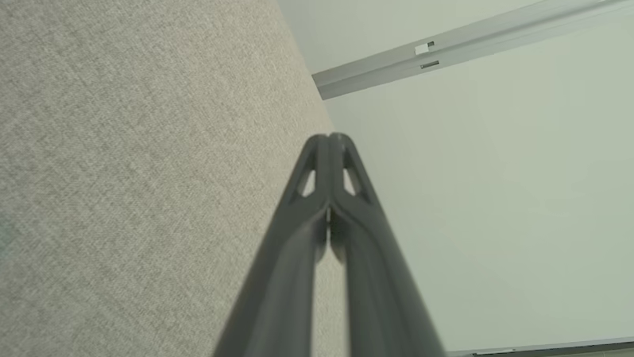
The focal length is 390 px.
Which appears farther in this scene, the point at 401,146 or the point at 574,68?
the point at 401,146

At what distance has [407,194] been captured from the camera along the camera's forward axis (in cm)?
93.1

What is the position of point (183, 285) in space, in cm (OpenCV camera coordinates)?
(-6.5, 5.2, 19.9)

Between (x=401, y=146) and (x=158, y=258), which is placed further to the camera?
(x=401, y=146)

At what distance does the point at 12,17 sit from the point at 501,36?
2.267 ft

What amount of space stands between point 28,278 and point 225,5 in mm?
216

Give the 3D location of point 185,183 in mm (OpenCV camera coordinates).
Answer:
(-69, 2, 207)

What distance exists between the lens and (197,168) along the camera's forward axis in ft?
0.714

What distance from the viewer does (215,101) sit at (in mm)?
241

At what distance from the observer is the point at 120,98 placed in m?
0.177

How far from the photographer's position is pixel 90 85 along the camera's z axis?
164 millimetres

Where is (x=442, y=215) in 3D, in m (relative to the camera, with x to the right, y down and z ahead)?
(0.308, 0.085, 0.951)

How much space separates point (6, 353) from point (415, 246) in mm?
981

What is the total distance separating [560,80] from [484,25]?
18.2 cm

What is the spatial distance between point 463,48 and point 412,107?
157 mm

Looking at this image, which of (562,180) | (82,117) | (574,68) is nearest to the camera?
(82,117)

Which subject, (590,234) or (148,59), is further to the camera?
(590,234)

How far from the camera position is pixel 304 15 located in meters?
0.691

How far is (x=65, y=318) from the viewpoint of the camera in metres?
0.147

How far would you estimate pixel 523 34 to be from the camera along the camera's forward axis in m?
0.627

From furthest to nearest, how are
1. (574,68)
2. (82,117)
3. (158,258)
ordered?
(574,68), (158,258), (82,117)

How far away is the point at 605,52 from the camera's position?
24.63 inches

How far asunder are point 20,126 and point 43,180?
0.022 meters
